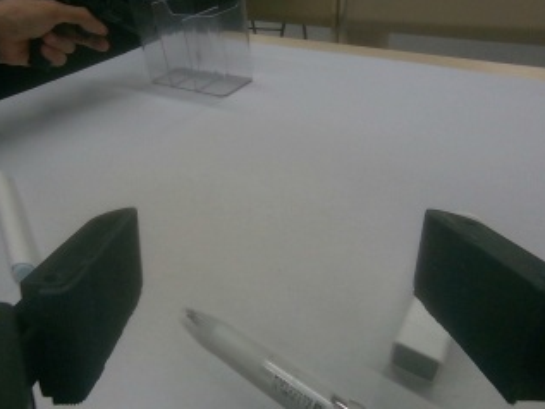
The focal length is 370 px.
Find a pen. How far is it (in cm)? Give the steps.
Pixel: (258, 366)
Opposite edges: (256, 387), (275, 356)
Span in pixels = sqrt((275 - 256)^2 + (387 - 356)^2) = 36 px
True span: about 1.6 cm
Distance from the camera = focal length * true span / span in pixels = 370 * 1.6 / 36 = 16.4 cm
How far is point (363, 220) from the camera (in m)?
0.243
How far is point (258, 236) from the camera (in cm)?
24.2
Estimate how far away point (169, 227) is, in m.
0.259
